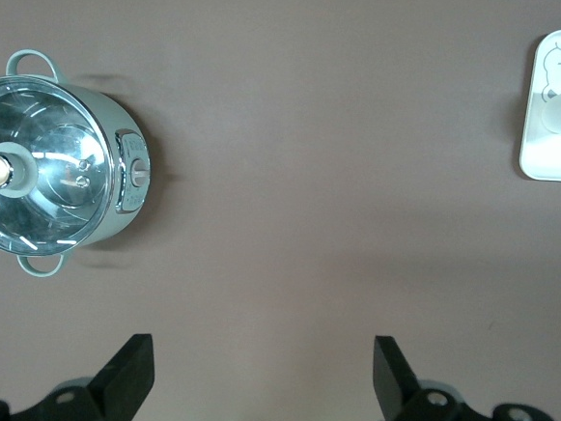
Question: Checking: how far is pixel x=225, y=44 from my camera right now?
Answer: From the lens, pixel x=225, y=44 is about 59.0 centimeters away.

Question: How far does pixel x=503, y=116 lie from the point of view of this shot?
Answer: The camera is separated from pixel x=503, y=116 by 57.3 centimeters.

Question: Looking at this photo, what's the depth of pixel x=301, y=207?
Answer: Pixel x=301, y=207 lies at roughly 61.7 centimeters from the camera.

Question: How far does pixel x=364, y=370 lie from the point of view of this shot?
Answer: The z-distance from the camera to pixel x=364, y=370 is 64.8 centimeters.

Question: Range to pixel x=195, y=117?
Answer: Pixel x=195, y=117 is at a depth of 61.0 centimeters.

